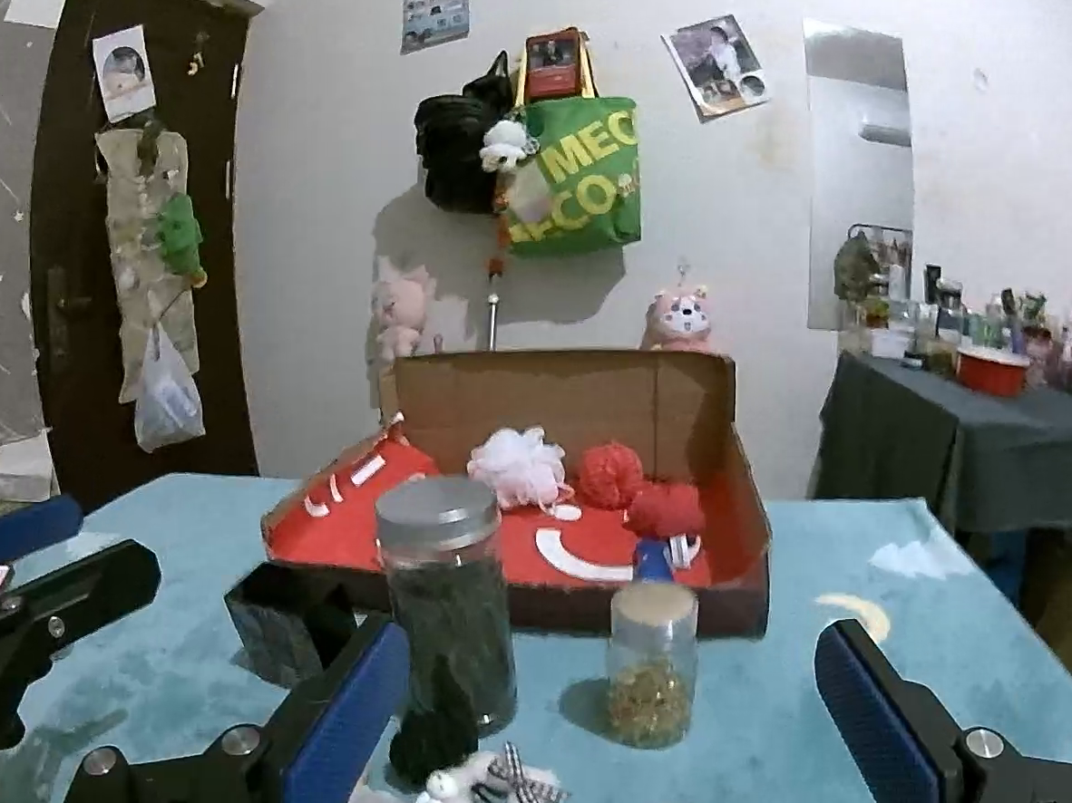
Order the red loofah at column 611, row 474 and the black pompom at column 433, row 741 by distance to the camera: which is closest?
the black pompom

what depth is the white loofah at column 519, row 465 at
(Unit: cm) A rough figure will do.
50 centimetres

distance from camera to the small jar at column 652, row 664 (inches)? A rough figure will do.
10 inches

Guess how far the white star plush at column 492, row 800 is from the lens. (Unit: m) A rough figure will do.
0.21 metres

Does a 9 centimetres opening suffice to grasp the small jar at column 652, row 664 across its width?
yep

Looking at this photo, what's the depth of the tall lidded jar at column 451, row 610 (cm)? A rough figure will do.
24 centimetres

